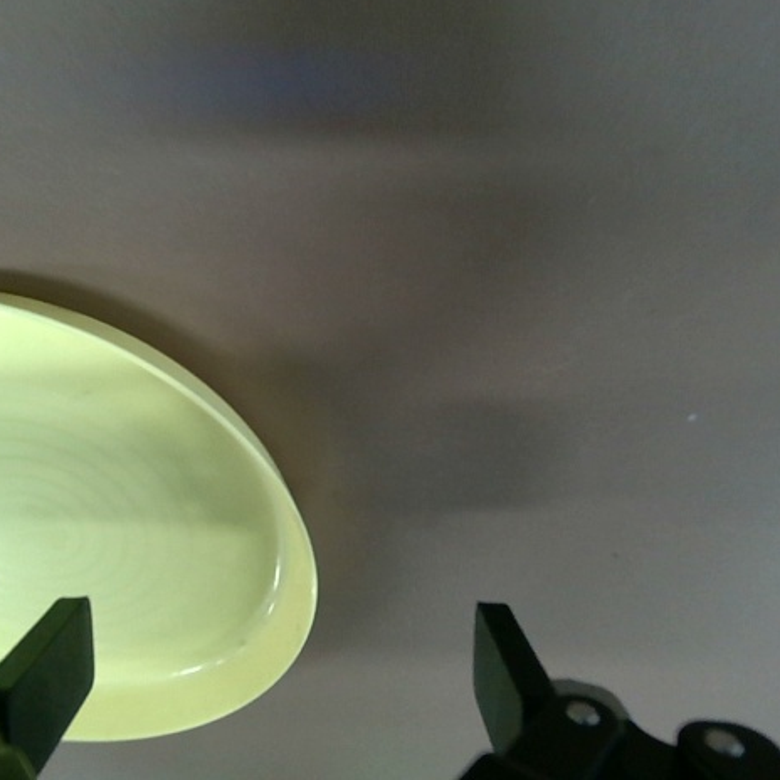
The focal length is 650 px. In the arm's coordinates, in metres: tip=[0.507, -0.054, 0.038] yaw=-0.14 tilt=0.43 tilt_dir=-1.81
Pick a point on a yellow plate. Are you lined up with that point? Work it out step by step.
Yellow plate: pixel (0, 456)
Spot straight below the gripper: (298, 530)
Offset right in the image ≈ -0.088 m
Offset up in the image ≈ 0.018 m
Image right, in the arm's axes = (cos(yaw), sin(yaw)) = (cos(-0.14), sin(-0.14)) = (0.990, -0.140)
Image up, in the arm's axes = (-sin(yaw), cos(yaw)) = (0.140, 0.990)
Move = offset right × image right + offset up × image up = -0.088 × (0.990, -0.140) + 0.018 × (0.140, 0.990) = (-0.085, 0.030) m
Target = tip + move = (0.507, -0.054) + (-0.085, 0.030) = (0.422, -0.024) m
Distance to move = √((-0.085)² + 0.030²) = 0.090 m
Lined up (within 0.02 m)? 0.090 ≥ 0.02, so no
